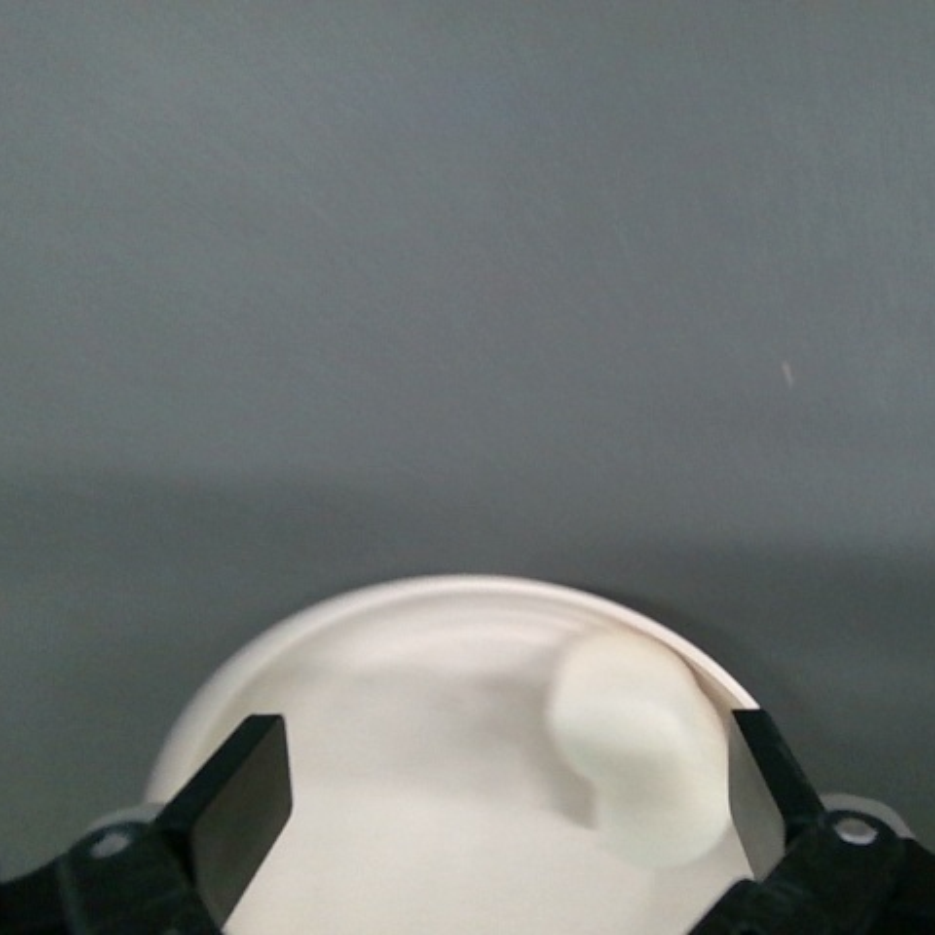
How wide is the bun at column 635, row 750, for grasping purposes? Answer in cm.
Just about 4.2 cm.
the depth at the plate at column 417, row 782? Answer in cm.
24.1 cm from the camera.
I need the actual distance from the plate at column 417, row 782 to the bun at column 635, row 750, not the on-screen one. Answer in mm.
Looks like 79 mm.
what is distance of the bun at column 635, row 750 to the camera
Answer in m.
It's about 0.205 m away.
